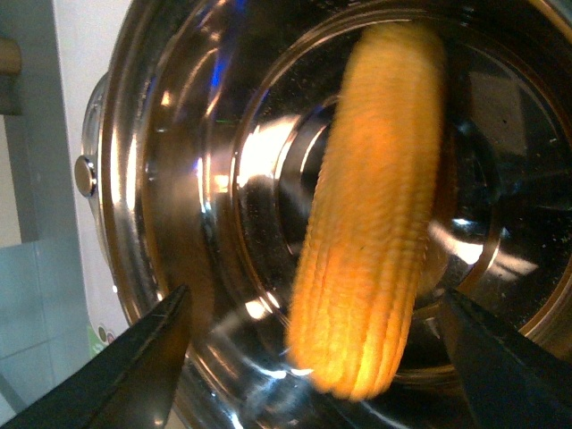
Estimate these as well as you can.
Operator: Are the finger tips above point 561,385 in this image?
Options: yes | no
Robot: yes
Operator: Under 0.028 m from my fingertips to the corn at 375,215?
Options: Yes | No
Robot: No
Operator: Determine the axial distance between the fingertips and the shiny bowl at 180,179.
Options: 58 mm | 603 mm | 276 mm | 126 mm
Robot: 126 mm
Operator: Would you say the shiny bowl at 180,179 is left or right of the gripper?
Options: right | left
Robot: left
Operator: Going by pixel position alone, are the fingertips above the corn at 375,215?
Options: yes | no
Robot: no
